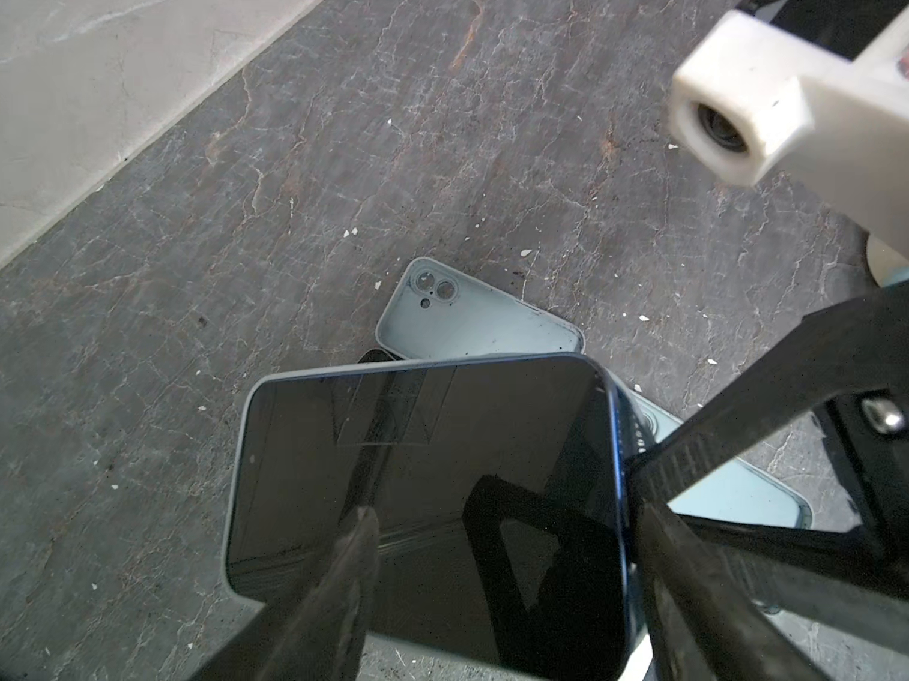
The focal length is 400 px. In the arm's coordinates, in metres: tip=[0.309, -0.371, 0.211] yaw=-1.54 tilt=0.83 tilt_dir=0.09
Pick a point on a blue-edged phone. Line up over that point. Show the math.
Blue-edged phone: pixel (432, 491)
Going straight down, the gripper lands at: (507, 528)
Offset right in the picture ≈ -0.023 m
Offset up in the picture ≈ 0.008 m
Picture right, in the arm's axes = (cos(yaw), sin(yaw)) = (cos(-1.54), sin(-1.54)) = (0.031, -1.000)
Picture up, in the arm's axes = (-sin(yaw), cos(yaw)) = (1.000, 0.031)
Move = offset right * picture right + offset up * picture up = -0.023 * (0.031, -1.000) + 0.008 * (1.000, 0.031) = (0.007, 0.023) m
Goal = tip + move = (0.309, -0.371) + (0.007, 0.023) = (0.316, -0.348) m
Length of the move = sqrt(0.007^2 + 0.023^2) = 0.024 m
Lined up already (within 0.02 m)? 0.024 >= 0.02, so no
